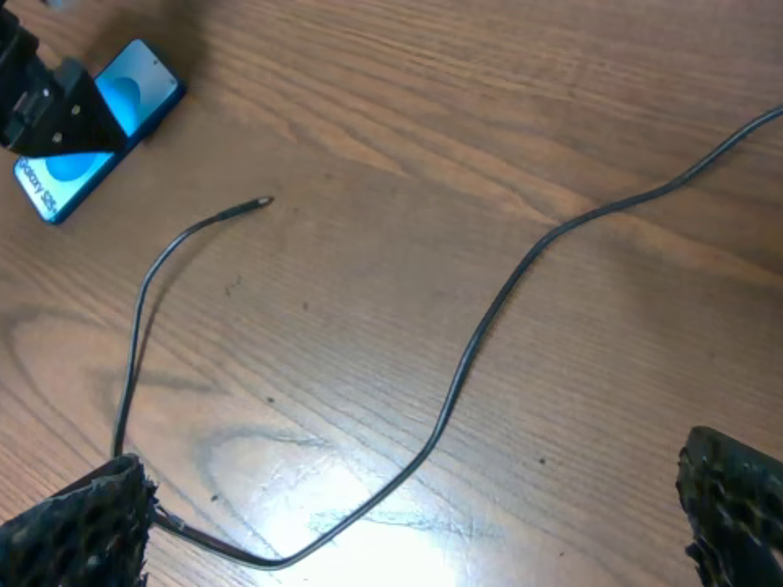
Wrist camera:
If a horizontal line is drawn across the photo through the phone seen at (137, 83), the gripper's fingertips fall below it.
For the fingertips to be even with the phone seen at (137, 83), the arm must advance 15 inches.
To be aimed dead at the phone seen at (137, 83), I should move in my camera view up.
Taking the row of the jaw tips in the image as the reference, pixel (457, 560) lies below it.
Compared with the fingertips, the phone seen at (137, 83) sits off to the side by 8 inches left.
